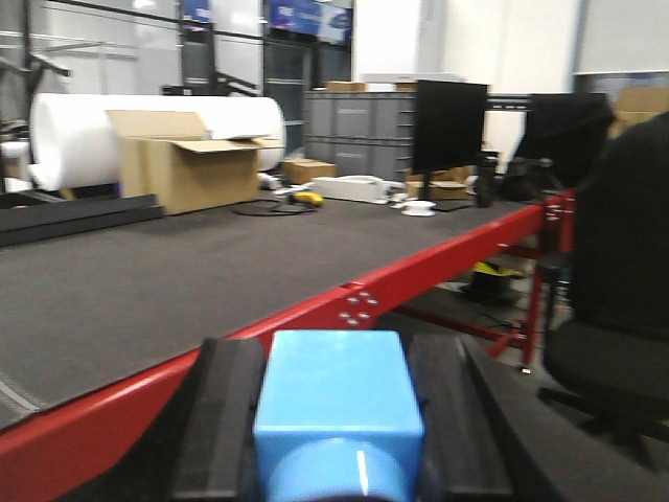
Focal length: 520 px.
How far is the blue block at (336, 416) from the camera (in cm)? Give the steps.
Physical size: about 2.8 cm
Opposite edges: (256, 416), (419, 416)
Apparent size = 419 - 256 = 163 px
Depth = focal length * physical size / apparent size = 520 * 2.8 / 163 = 8.9 cm
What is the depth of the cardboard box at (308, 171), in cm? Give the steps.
Physical size: about 24.0 cm
Opposite edges: (283, 171), (336, 171)
Apparent size = 336 - 283 = 53 px
Depth = focal length * physical size / apparent size = 520 * 24.0 / 53 = 235.5 cm
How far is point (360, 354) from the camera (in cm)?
10.9
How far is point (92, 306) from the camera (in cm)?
100.7
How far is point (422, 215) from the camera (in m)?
1.813
